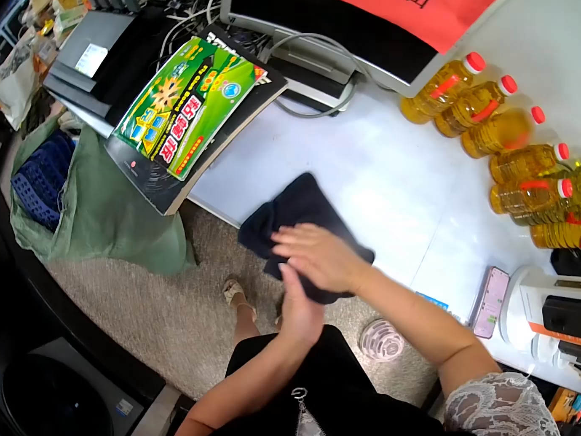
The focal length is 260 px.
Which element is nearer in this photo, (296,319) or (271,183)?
(296,319)

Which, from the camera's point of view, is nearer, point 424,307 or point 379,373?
point 424,307

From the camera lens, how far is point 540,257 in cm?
44.9

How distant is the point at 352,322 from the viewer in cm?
121.0

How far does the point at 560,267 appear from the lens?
0.424 meters

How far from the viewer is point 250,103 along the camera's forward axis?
1.004ft

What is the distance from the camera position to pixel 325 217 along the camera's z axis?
418mm

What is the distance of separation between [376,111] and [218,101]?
31.6 centimetres

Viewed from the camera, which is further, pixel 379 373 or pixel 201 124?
pixel 379 373

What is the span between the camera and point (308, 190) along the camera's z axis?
1.370ft

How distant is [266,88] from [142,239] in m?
0.709

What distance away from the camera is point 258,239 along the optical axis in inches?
15.41

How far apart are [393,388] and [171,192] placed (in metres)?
1.436

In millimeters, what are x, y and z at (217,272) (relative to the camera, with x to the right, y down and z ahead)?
(-362, 260, 1216)

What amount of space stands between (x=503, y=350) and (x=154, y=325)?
1498 mm

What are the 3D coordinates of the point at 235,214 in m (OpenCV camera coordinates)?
(-0.089, -0.006, 0.411)

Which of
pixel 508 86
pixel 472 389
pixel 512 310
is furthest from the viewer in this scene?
pixel 512 310

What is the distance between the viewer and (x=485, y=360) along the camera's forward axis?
0.766 ft

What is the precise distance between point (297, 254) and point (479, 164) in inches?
17.65

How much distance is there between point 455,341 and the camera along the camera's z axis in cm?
26.1

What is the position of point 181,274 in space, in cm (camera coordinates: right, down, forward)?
(-55.9, 27.3, 120.4)

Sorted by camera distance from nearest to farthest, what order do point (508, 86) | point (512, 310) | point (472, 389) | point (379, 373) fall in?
point (472, 389) < point (508, 86) < point (512, 310) < point (379, 373)

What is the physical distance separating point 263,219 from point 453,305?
0.404 metres
